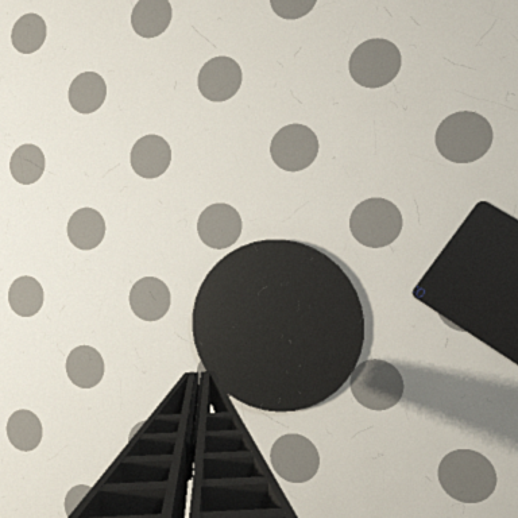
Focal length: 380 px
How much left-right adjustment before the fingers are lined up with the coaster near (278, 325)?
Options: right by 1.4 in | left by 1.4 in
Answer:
right by 1.4 in
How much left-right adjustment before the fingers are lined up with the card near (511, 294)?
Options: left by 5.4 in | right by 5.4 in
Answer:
right by 5.4 in
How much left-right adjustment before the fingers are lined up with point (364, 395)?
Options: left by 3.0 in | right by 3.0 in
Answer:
right by 3.0 in
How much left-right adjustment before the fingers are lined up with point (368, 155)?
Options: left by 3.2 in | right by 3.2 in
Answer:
right by 3.2 in
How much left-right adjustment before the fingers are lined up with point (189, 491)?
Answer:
Left by 0.4 in.
